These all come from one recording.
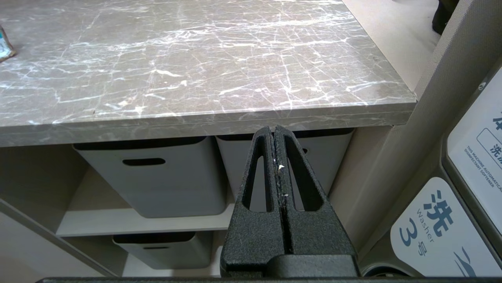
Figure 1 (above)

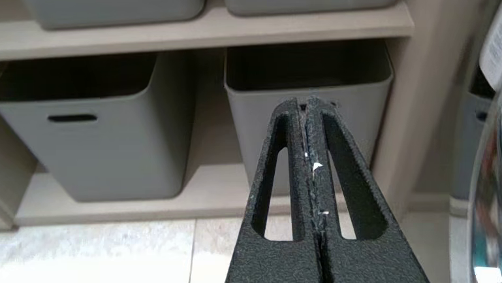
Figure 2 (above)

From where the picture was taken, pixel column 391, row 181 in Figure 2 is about 27.5 inches away.
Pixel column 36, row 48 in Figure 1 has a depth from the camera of 17.3 inches.
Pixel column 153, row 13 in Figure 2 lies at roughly 21.3 inches from the camera.
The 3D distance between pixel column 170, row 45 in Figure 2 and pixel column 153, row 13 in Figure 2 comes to 1.9 inches.
